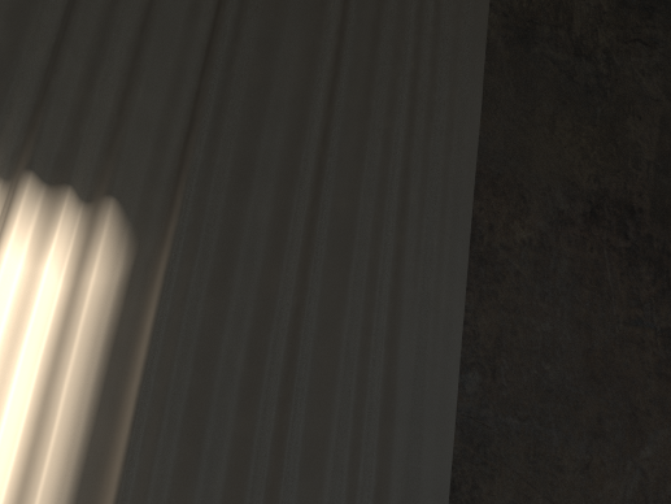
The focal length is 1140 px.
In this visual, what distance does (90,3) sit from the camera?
238 inches

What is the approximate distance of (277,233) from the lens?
5851 millimetres

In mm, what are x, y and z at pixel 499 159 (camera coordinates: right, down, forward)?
(991, -559, 6907)

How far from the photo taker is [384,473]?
5430 mm

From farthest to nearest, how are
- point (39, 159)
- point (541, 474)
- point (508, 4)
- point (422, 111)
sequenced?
point (508, 4)
point (422, 111)
point (541, 474)
point (39, 159)

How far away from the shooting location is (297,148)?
612cm

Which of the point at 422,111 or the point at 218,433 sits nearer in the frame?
the point at 218,433

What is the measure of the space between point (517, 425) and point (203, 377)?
179cm

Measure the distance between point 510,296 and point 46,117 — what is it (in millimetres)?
2676

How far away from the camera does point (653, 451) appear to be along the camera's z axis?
633 cm

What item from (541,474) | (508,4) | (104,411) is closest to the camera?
(104,411)

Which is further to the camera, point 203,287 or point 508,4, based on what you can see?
point 508,4

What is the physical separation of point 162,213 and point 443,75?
6.74 ft

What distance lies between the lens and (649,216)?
7.19 metres

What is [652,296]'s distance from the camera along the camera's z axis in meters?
6.88

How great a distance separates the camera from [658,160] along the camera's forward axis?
7.46 meters

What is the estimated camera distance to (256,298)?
5642 mm

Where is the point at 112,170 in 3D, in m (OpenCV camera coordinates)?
(-1.07, -0.39, 5.62)

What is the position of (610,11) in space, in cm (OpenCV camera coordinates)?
(192, -167, 796)

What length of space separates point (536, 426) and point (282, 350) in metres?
1.53

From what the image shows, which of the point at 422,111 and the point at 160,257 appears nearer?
the point at 160,257

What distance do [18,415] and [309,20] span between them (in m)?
2.88

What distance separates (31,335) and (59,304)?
0.23 meters
